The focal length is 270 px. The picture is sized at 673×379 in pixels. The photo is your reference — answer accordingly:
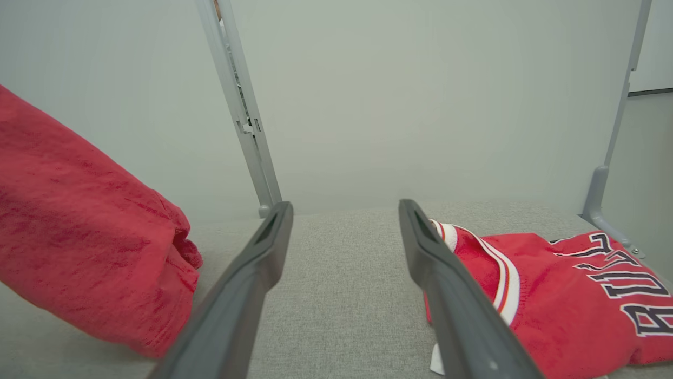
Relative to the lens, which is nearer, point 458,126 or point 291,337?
point 291,337

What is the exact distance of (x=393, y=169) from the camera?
2.538 feet

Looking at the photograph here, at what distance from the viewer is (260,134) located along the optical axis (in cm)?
75.1

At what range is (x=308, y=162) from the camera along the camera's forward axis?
2.554 feet

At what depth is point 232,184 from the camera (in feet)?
2.699

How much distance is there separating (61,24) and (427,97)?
979 mm

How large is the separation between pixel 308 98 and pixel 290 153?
0.163m

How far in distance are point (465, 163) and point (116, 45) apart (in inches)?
39.24

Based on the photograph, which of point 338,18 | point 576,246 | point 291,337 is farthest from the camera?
point 338,18

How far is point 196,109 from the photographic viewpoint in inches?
28.81

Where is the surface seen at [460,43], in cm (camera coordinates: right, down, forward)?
(30.0, -35.2, 63.4)

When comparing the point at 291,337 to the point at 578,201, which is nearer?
the point at 291,337

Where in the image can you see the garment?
[70,231]

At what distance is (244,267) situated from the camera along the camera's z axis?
0.077 metres

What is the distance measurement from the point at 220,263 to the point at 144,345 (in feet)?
0.462

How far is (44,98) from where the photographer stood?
727 mm

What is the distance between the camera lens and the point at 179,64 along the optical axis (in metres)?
0.684

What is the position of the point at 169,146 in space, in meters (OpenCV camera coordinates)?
(-0.495, -0.126, 0.780)
